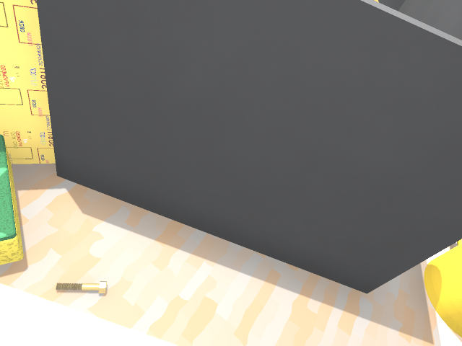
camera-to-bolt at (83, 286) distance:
9.7 inches
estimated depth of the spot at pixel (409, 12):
18.1 inches
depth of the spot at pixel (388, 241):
10.2 inches
